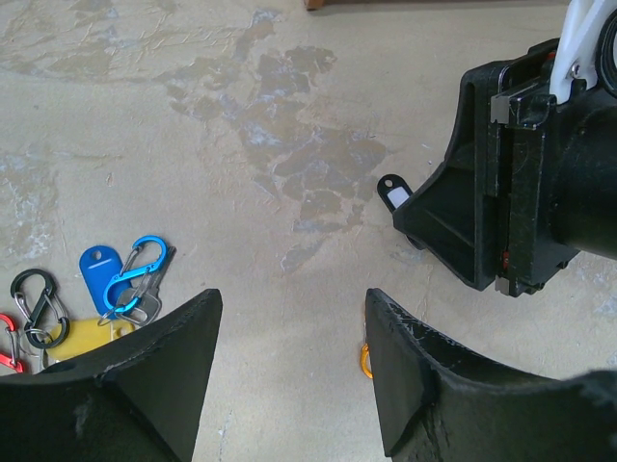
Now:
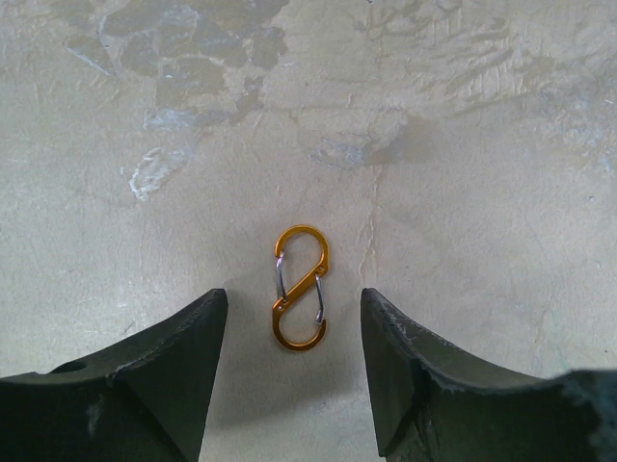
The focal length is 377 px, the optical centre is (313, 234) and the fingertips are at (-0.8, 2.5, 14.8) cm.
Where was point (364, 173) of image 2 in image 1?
[422, 269]
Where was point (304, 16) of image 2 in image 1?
[390, 170]
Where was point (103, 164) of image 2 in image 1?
[266, 250]
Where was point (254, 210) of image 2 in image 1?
[353, 286]
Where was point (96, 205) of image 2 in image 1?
[260, 274]
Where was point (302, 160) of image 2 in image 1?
[384, 257]
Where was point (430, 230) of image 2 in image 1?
[462, 309]
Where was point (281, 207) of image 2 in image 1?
[369, 285]
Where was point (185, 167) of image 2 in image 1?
[314, 256]
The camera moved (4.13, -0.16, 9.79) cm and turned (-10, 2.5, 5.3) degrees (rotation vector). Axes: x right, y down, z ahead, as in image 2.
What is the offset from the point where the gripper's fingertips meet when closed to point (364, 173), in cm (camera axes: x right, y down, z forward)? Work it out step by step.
In image 1: (422, 269)
Lens distortion: small
Without the rotation = (422, 269) rotated by (10, -2.5, -5.3) degrees = (404, 194)
Disparity in x = 404 − 364 = 40 px
Pixels from centre = 404 − 313 = 91 px
Depth = (focal length × move right − pixels from centre × move ahead) / disparity = (377 × 4.13 − 91 × 9.79) / 40 = (1557.01 − 890.89) / 40 = 666.12 / 40 = 16.7 cm
Right of the camera = (x − centre x) × depth / focal length = (364 − 313) × 16.7 / 377 = 2.3 cm
Down from the camera = (y − centre y) × depth / focal length = (173 − 234) × 16.7 / 377 = -2.7 cm
Offset = (right, down, depth) − fingertips = (2.3, -2.7, 16.7) − (-0.8, 2.5, 14.8) = (3.1, -5.2, 1.9) cm
Between the fingers? no
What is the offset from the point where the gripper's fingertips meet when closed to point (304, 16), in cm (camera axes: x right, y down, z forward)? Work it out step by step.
In image 1: (390, 170)
Lens distortion: small
Without the rotation = (390, 170) rotated by (10, -2.5, -5.3) degrees = (367, 94)
Disparity in y = 94 − 16 = 78 px
Pixels from centre = 94 − 234 = -140 px
Depth = (focal length × move down − pixels from centre × move ahead) / disparity = (377 × (-0.16) − (-140) × 9.79) / 78 = (-60.32 − (-1370.6)) / 78 = 1310.28 / 78 = 16.8 cm
Right of the camera = (x − centre x) × depth / focal length = (304 − 313) × 16.8 / 377 = -0.4 cm
Down from the camera = (y − centre y) × depth / focal length = (16 − 234) × 16.8 / 377 = -9.7 cm
Offset = (right, down, depth) − fingertips = (-0.4, -9.7, 16.8) − (-0.8, 2.5, 14.8) = (0.4, -12.2, 2.0) cm
Between the fingers? no
